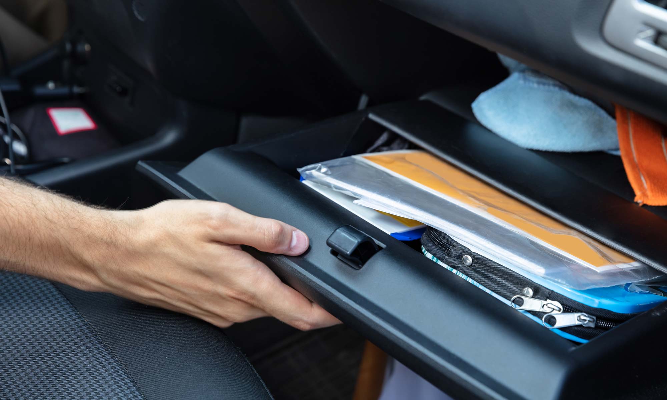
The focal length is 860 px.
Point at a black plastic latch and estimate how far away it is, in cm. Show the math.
Pixel: (352, 246)
Endpoints: (329, 236), (372, 254)
Apparent size = sqrt((372 - 329)**2 + (254 - 236)**2) = 47 px
Actual size ~ 3.4 cm
Depth = focal length * actual size / apparent size = 860 * 3.4 / 47 = 62.2 cm
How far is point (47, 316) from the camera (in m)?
0.696
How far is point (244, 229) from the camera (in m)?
0.650
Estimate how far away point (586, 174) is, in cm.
76.7
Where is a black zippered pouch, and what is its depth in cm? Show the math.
Pixel: (519, 289)
Endpoints: (421, 241), (607, 329)
Apparent size = sqrt((607 - 421)**2 + (329 - 241)**2) = 206 px
Actual size ~ 14.7 cm
Depth = focal length * actual size / apparent size = 860 * 14.7 / 206 = 61.4 cm
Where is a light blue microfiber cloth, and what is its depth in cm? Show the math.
Pixel: (544, 114)
Endpoints: (481, 94), (617, 138)
Apparent size = sqrt((617 - 481)**2 + (138 - 94)**2) = 143 px
Actual size ~ 13.6 cm
Depth = focal length * actual size / apparent size = 860 * 13.6 / 143 = 81.8 cm
